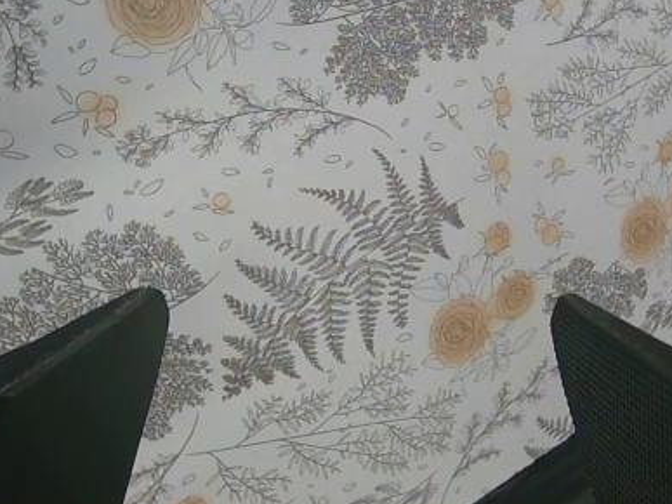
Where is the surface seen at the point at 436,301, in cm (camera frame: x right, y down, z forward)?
(5.6, 2.7, 38.0)

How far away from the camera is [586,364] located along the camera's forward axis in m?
0.125

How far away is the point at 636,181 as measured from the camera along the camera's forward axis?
419 millimetres

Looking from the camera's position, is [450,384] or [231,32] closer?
[231,32]

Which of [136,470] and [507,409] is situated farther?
[507,409]

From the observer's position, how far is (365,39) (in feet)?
1.074

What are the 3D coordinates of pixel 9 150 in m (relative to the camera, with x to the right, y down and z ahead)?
(-0.133, -0.042, 0.280)

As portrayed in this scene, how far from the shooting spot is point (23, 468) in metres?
0.092

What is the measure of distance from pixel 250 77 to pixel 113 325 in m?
0.210

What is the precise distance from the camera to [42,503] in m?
0.098

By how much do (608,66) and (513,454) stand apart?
0.802 ft

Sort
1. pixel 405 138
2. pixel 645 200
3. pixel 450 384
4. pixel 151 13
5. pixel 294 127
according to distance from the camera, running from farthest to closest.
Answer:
1. pixel 645 200
2. pixel 450 384
3. pixel 405 138
4. pixel 294 127
5. pixel 151 13

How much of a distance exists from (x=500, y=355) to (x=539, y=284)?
48 mm

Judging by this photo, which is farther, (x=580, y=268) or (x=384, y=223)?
(x=580, y=268)

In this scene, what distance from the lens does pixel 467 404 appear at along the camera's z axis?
406 millimetres

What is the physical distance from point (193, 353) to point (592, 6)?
0.289 metres

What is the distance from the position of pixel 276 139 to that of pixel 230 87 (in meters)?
0.033

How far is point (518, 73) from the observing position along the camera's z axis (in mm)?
367

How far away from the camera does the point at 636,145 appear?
0.412 meters

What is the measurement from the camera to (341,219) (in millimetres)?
346

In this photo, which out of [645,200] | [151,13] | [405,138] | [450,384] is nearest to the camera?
[151,13]

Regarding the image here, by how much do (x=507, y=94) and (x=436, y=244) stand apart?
0.091 metres

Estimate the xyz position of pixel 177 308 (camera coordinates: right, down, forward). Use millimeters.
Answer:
(-74, 26, 324)
